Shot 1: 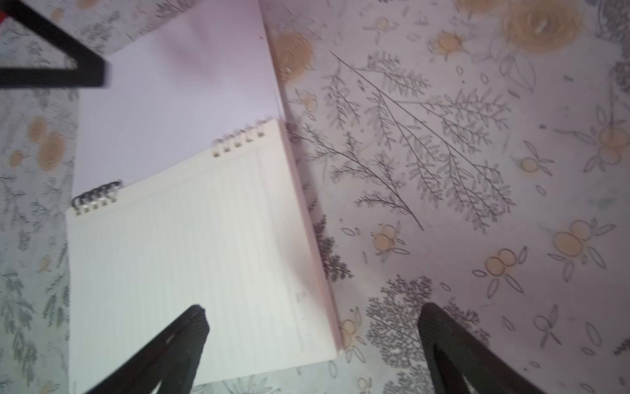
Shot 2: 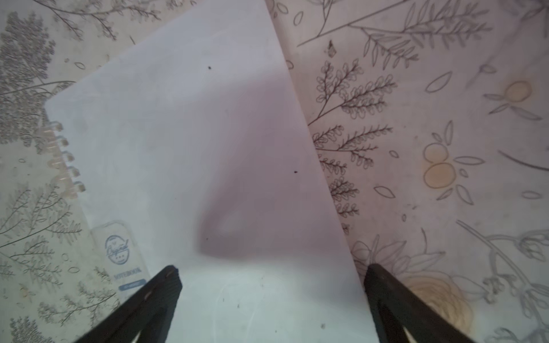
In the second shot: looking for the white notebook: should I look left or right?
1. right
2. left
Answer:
2. left
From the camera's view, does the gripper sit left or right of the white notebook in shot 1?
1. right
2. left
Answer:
1. right
